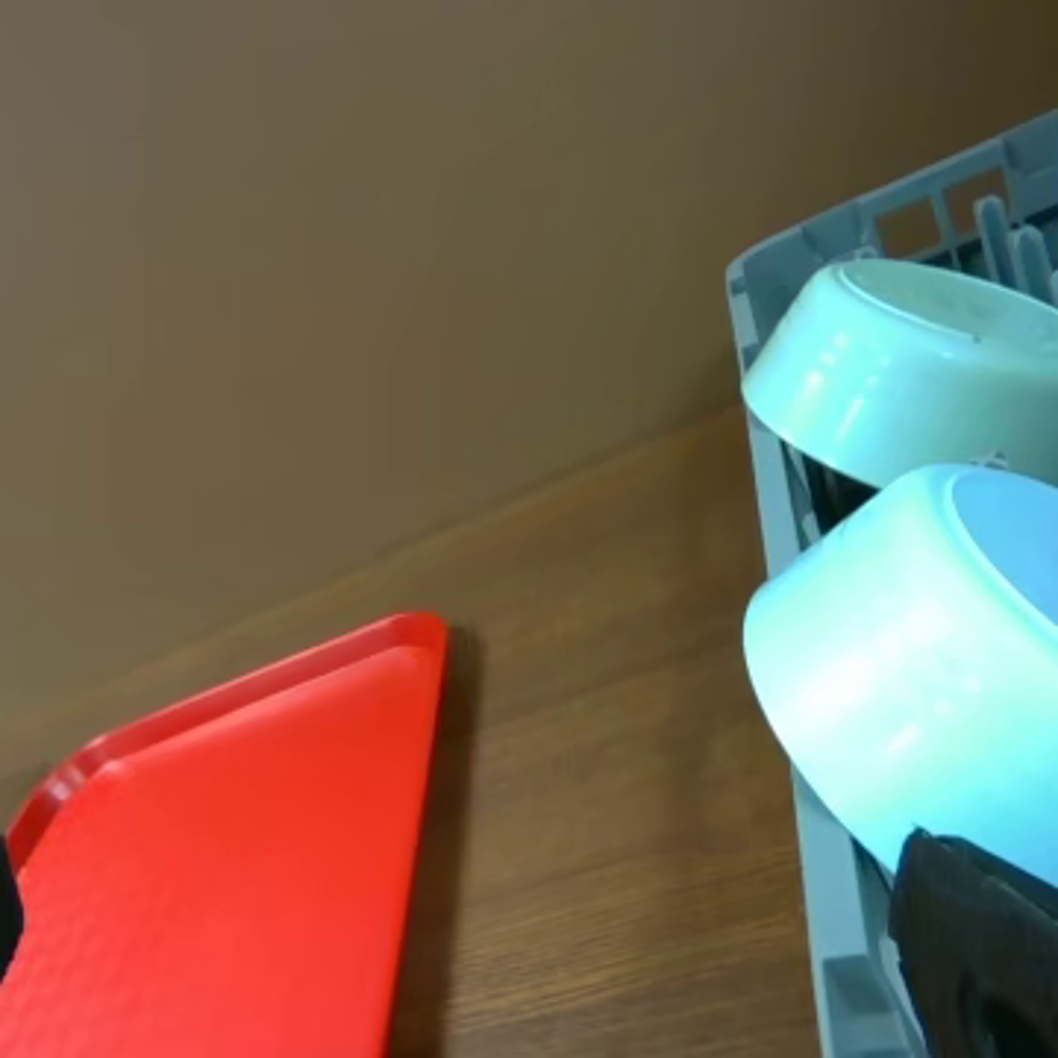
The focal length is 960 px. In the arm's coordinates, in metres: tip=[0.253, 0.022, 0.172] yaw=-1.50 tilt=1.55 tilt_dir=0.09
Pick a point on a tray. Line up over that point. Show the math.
Tray: pixel (213, 841)
Spot straight below the gripper: below the image
Error right in the image: about -0.238 m
Error up in the image: about 0.285 m
Image right, in the arm's axes = (cos(yaw), sin(yaw)) = (cos(-1.50), sin(-1.50)) = (0.071, -0.997)
Image up, in the arm's axes = (-sin(yaw), cos(yaw)) = (0.997, 0.071)
Move = error right * image right + error up * image up = -0.238 * (0.071, -0.997) + 0.285 * (0.997, 0.071) = (0.267, 0.258) m
New position = tip + move = (0.253, 0.022) + (0.267, 0.258) = (0.520, 0.280) m
Length of the move = sqrt(0.267^2 + 0.258^2) = 0.371 m
Lined up before the move (within 0.02 m)? 0.371 >= 0.02, so no
